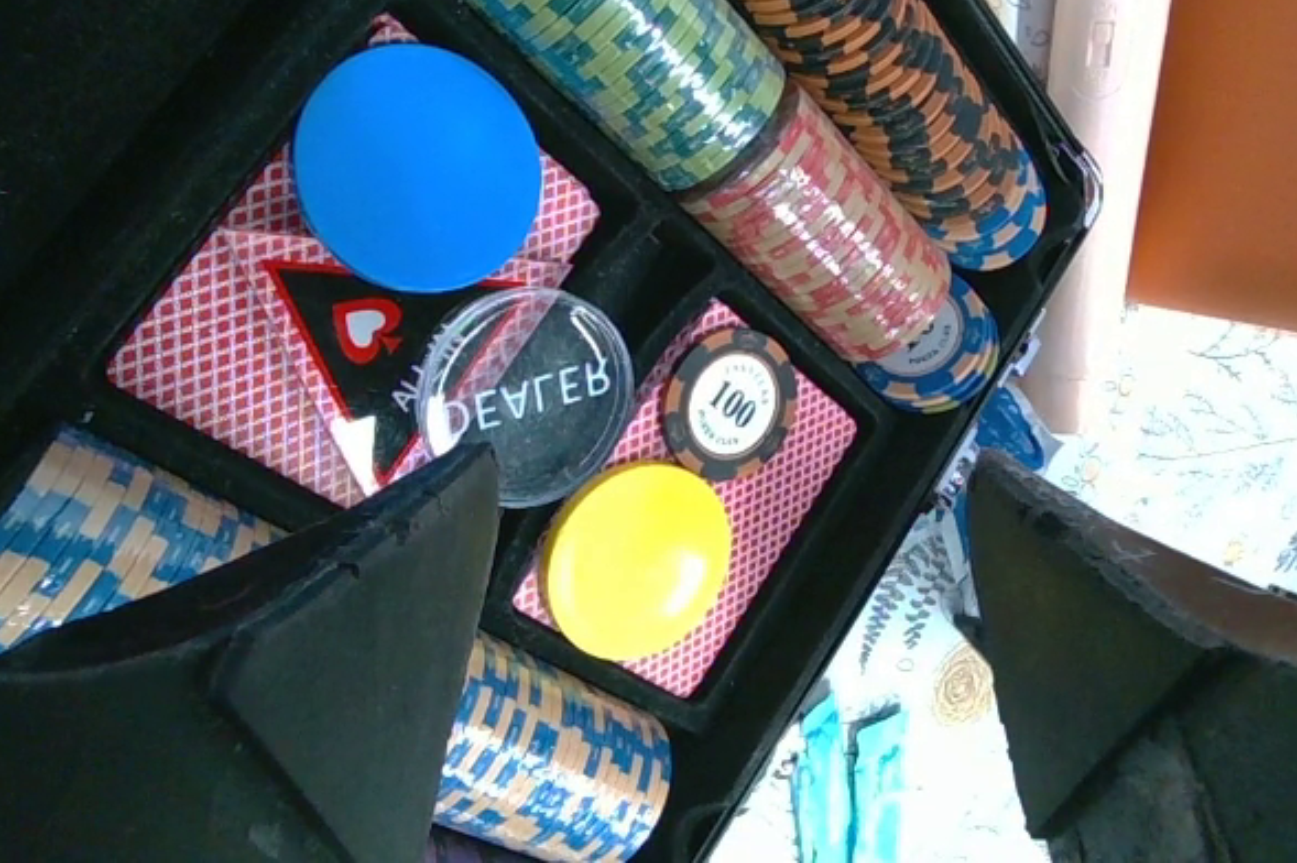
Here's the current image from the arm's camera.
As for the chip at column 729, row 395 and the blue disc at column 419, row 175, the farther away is the chip.
